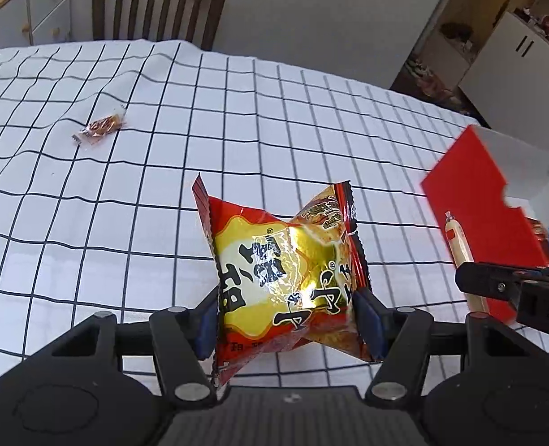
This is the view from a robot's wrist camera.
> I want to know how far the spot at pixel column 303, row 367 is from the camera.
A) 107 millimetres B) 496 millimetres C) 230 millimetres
C)
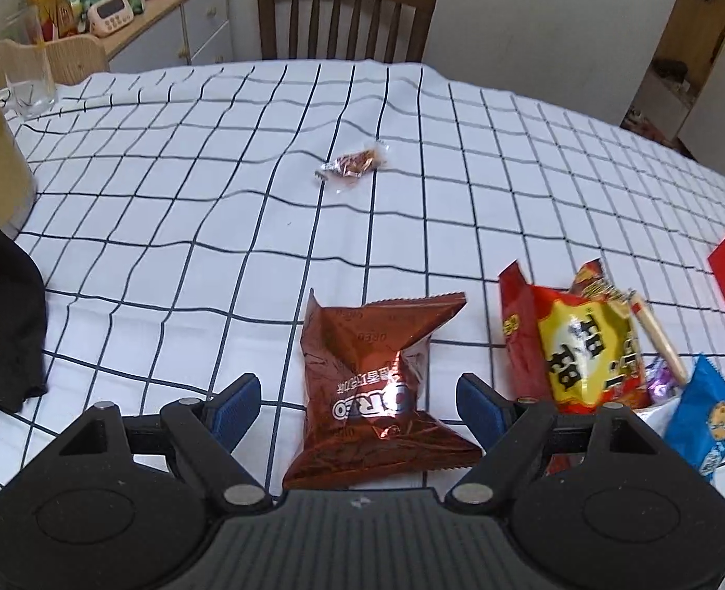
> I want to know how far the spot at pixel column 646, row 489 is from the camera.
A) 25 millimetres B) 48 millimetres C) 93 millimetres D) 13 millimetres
B)
